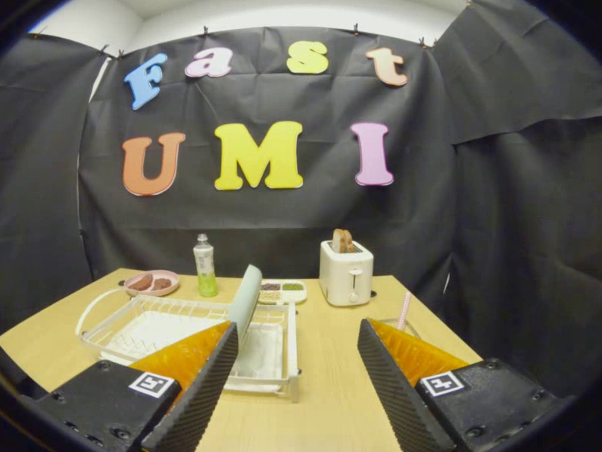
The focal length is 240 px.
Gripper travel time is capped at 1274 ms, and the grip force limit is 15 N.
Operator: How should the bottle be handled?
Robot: Grip its body gently, keep upright.
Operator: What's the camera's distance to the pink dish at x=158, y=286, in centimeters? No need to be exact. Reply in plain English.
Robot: Approximately 71 cm.
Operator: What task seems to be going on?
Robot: The gripper seems to be handling kitchen items on a table, perhaps at the dish rack.
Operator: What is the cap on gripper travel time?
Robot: 1274 ms
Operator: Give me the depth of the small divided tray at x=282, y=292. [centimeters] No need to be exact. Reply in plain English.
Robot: I'd say 73 cm.
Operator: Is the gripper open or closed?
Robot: The gripper is open.
